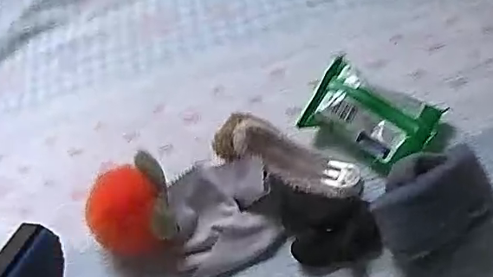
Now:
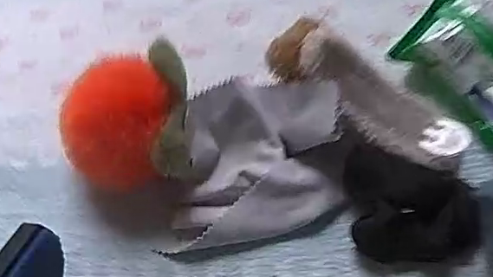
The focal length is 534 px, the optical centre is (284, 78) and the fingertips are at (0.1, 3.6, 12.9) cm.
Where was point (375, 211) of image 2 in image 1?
[304, 235]
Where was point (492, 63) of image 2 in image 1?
[372, 114]
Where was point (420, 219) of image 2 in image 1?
[335, 233]
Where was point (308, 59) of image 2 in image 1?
[239, 144]
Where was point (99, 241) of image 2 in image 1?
out of view
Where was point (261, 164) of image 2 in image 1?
[225, 219]
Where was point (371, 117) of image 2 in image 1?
[292, 172]
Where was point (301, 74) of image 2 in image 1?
[236, 155]
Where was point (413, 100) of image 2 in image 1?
[320, 153]
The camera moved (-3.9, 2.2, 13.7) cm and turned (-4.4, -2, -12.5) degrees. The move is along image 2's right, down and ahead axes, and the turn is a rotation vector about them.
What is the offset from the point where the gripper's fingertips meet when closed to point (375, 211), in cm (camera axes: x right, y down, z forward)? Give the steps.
In image 1: (304, 235)
Lens distortion: small
Without the rotation = (304, 235) rotated by (4.4, 2, 12.5) degrees = (293, 194)
Disparity in x = 293 − 375 = -82 px
Pixels from centre = 293 − 284 = 9 px
Depth = (focal length × move right − pixels from centre × move ahead) ÷ disparity = (534 × (-3.9) − 9 × 13.7) ÷ (-82) = (-2082.6 − 123.3) ÷ (-82) = -2205.9 ÷ (-82) = 26.9 cm
Right of the camera ≈ 4.7 cm
Down from the camera ≈ 6.9 cm
Offset = (right, down, depth) − fingertips = (4.7, 6.9, 26.9) − (0.1, 3.6, 12.9) = (4.6, 3.3, 14.0) cm
Between the fingers? no
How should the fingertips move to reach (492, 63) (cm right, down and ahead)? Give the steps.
In image 1: (372, 114)
Lens distortion: too large to triangulate
Depth by eye ≈ 29.5 cm
Right of the camera ≈ 12.2 cm
Down from the camera ≈ -0.9 cm
Offset = (right, down, depth) − fingertips = (12.2, -0.9, 29.5) − (0.1, 3.6, 12.9) = (12.1, -4.5, 16.6) cm
Between the fingers? no
